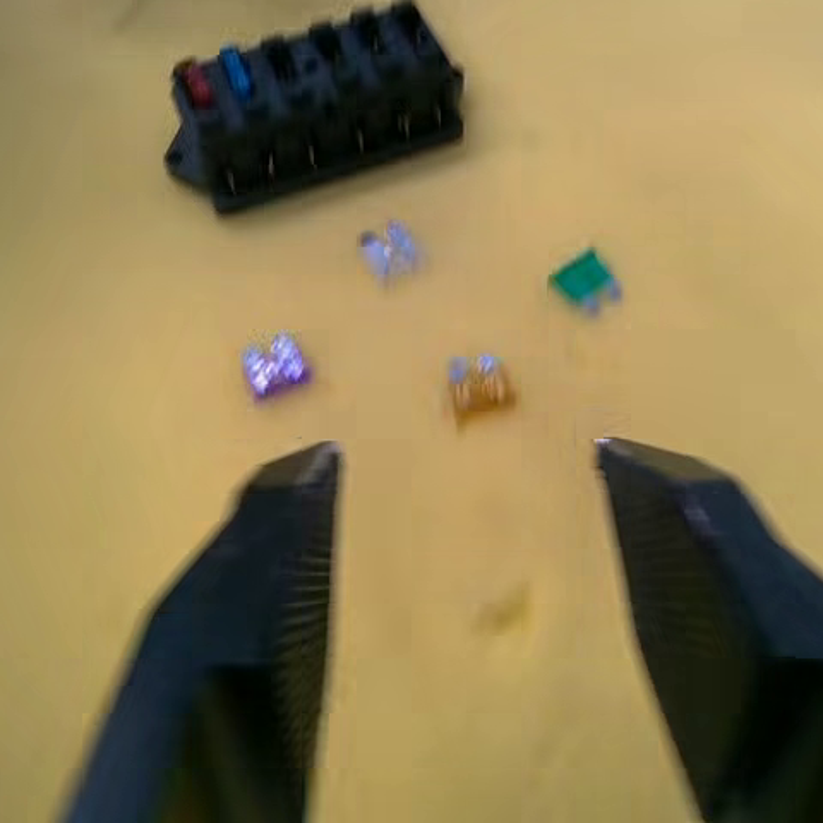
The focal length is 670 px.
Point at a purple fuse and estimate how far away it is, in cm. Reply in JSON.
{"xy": [271, 369], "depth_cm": 20.0}
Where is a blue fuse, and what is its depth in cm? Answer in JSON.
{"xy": [234, 67], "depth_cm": 21.1}
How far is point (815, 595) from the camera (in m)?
0.06
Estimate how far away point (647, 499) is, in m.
0.08
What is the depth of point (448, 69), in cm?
22.6
